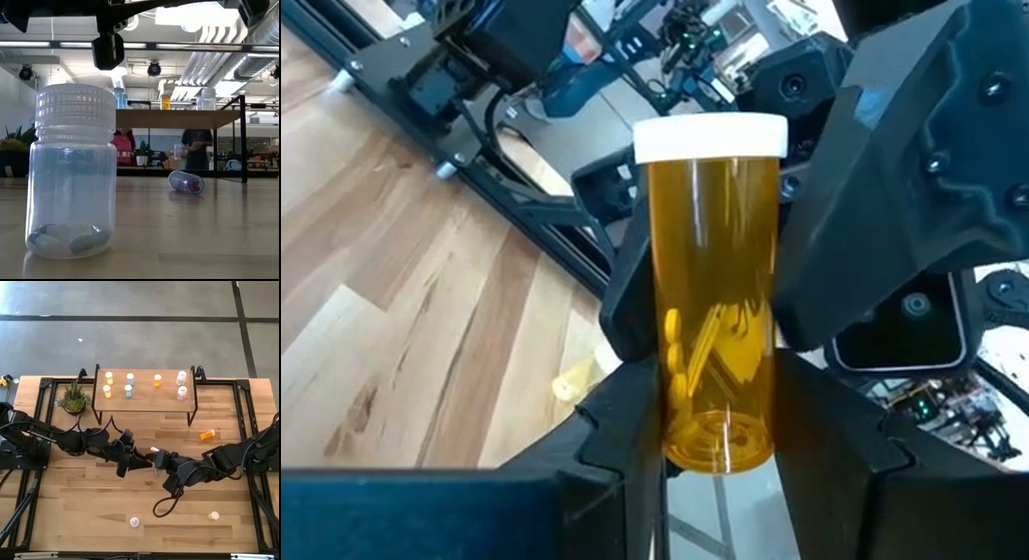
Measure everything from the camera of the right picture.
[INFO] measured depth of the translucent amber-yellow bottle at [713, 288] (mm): 90
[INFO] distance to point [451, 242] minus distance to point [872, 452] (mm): 391
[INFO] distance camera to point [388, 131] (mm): 468
